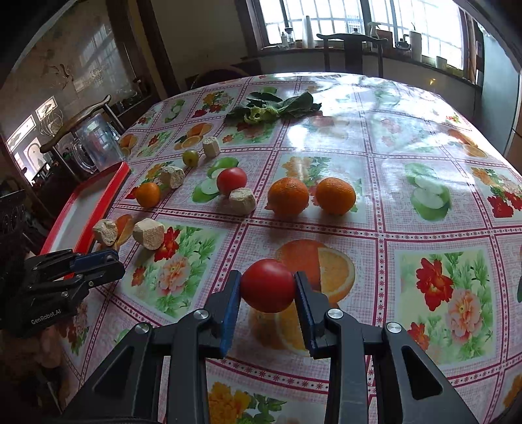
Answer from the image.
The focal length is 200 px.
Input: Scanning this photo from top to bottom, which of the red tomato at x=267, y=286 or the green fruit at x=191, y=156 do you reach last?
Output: the red tomato
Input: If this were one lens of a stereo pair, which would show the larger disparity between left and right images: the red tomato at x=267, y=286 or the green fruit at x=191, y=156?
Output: the red tomato
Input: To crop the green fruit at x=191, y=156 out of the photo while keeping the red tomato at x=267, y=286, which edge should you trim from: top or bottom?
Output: top
